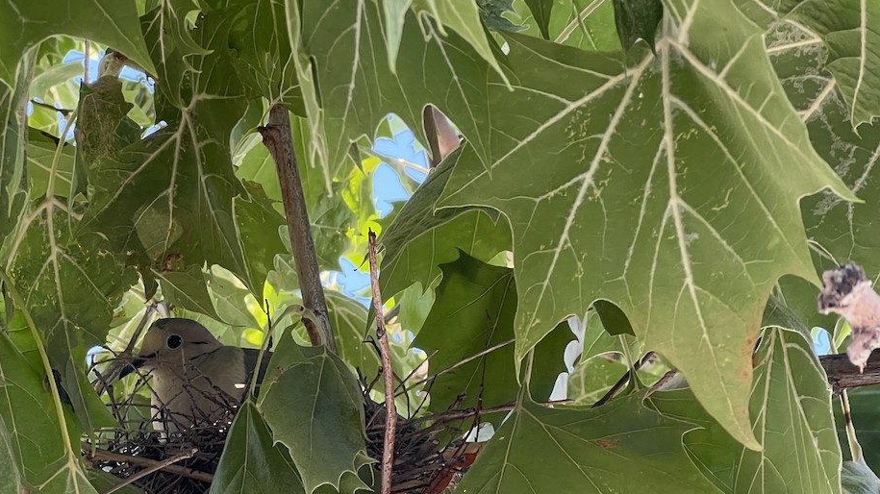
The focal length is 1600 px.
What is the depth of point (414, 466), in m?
0.785
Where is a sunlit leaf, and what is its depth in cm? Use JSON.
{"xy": [585, 484], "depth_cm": 69.7}
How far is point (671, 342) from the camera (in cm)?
58.5
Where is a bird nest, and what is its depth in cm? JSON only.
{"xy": [206, 442], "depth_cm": 84.5}
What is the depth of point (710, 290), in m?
0.583
